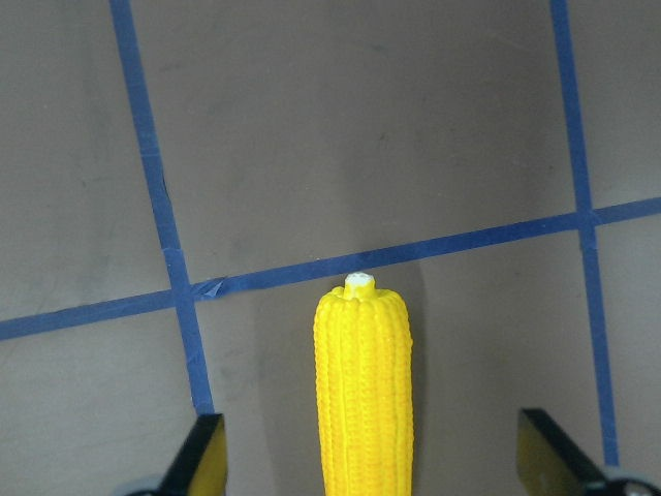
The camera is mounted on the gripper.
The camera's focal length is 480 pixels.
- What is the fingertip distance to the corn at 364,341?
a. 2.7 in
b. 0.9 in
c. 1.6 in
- a
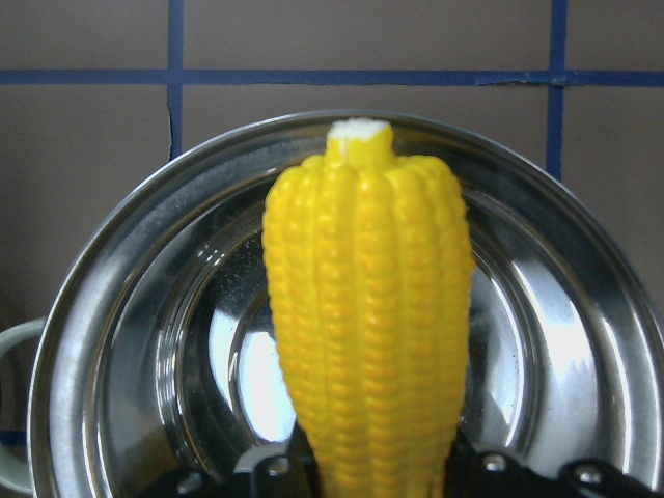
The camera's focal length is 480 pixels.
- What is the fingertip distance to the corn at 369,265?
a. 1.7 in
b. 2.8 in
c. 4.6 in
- b
